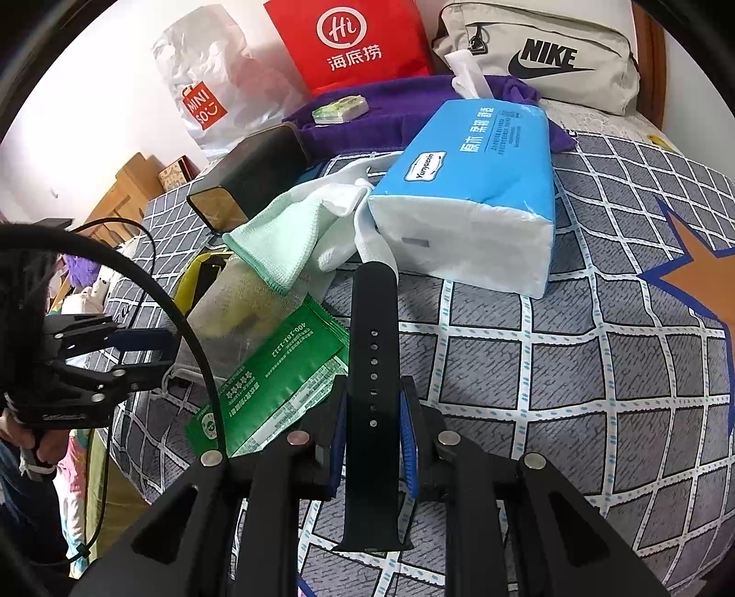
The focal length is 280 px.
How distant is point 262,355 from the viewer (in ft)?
0.517

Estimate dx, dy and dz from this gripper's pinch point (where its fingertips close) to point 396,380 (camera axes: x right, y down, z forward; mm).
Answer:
(8, -9, -18)

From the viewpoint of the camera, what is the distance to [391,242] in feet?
0.487

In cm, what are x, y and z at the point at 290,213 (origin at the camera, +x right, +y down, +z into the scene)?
(-5.6, -6.7, 17.8)

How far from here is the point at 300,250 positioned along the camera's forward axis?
0.159 m

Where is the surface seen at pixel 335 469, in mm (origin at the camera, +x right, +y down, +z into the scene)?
(-11, 46, 74)

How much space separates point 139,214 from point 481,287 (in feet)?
4.092

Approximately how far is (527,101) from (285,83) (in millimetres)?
444

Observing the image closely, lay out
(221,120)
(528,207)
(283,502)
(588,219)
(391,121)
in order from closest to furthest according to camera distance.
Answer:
(283,502) → (528,207) → (588,219) → (391,121) → (221,120)

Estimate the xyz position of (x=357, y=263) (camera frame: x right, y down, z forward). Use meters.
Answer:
(-0.010, -0.031, 0.178)

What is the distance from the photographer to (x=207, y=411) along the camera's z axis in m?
0.148

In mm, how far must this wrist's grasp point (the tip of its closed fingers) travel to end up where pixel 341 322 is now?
47

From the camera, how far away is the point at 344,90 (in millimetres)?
376

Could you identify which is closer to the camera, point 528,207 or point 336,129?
point 528,207

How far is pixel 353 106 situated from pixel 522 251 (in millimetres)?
352

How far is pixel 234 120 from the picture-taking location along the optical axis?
386mm

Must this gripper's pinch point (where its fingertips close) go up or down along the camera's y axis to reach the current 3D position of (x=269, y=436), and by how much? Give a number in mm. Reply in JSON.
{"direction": "down", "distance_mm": 29}

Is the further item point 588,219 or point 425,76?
point 425,76

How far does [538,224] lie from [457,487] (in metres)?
0.098

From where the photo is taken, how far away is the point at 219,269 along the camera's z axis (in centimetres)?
19.9

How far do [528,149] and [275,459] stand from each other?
0.171 meters

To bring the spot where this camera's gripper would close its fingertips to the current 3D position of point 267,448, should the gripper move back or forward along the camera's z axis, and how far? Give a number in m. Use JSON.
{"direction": "back", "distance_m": 0.058}

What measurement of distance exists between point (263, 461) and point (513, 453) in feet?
0.317

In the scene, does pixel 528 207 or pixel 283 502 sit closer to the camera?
pixel 283 502

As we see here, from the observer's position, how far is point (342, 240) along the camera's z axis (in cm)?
15.6

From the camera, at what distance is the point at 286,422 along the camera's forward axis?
0.135 metres

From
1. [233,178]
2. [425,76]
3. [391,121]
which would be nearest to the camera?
[233,178]
